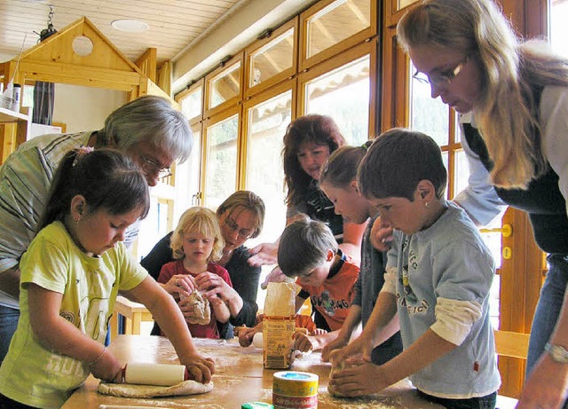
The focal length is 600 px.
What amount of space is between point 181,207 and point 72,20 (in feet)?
8.45

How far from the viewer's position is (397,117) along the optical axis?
150 inches

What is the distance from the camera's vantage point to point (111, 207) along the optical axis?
1367 millimetres

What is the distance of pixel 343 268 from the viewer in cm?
216

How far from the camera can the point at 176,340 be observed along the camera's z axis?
1.49 meters

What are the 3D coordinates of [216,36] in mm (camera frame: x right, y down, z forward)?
(-726, -1793, 6375)

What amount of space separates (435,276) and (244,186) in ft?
16.3

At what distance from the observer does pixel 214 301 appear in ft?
7.65

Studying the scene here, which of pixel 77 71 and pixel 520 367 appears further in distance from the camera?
pixel 77 71

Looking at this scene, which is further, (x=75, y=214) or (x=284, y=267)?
(x=284, y=267)

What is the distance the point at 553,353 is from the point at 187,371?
77 cm

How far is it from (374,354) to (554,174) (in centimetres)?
75

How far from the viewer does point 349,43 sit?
4.32m

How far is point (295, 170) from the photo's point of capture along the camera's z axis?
2.66m

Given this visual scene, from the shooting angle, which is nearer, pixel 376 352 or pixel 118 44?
pixel 376 352

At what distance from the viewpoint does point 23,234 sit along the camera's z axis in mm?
1556

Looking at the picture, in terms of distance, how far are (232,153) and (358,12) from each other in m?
2.62

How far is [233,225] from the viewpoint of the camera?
2713 mm

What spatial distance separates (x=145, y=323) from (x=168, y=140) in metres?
4.31

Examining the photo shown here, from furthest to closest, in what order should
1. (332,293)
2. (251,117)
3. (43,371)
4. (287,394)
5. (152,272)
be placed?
1. (251,117)
2. (152,272)
3. (332,293)
4. (43,371)
5. (287,394)

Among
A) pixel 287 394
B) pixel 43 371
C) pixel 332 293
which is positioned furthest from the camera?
pixel 332 293

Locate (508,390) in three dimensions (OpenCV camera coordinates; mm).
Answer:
(1115, 924, 2955)

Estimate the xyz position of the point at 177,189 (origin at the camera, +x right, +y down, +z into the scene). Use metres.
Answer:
(-1.36, -0.19, 7.64)
